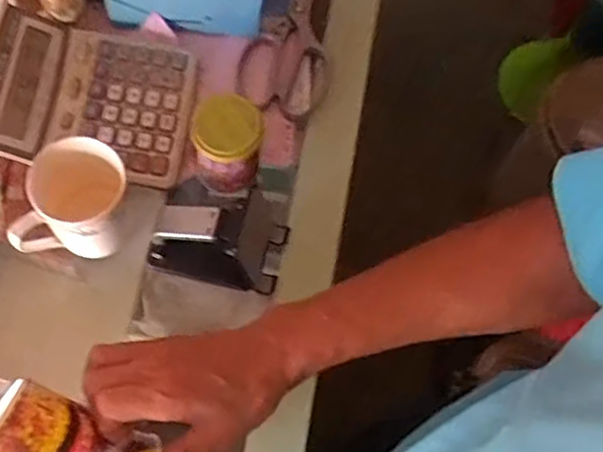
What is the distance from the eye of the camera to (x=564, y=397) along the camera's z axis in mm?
307

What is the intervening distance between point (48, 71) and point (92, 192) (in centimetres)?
13.4

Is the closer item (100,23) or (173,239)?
(173,239)

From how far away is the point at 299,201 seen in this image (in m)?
0.73

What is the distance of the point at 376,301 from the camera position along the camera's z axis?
0.45 m

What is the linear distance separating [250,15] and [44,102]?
21.8 centimetres

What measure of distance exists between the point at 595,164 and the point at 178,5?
419mm

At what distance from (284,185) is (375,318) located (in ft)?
0.95

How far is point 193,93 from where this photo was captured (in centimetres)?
64.8

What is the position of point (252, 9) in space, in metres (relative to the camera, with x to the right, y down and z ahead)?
(-0.053, -0.209, 0.645)

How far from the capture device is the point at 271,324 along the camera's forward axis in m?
0.46

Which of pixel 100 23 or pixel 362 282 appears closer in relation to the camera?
pixel 362 282

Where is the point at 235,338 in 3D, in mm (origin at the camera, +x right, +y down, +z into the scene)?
(-48, 81, 445)

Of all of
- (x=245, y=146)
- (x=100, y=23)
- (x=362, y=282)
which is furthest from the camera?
(x=100, y=23)

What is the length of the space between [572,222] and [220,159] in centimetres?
28.3

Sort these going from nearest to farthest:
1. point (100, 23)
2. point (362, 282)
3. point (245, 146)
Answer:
point (362, 282) → point (245, 146) → point (100, 23)

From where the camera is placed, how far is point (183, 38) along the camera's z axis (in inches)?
25.90

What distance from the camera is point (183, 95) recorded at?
2.093 feet

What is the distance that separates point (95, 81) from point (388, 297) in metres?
0.37

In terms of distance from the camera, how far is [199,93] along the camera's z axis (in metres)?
0.65

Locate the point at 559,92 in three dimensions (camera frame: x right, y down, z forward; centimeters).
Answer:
(60.5, -31.3, 170.5)

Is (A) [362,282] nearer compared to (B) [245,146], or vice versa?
(A) [362,282]

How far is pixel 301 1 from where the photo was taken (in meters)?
0.69
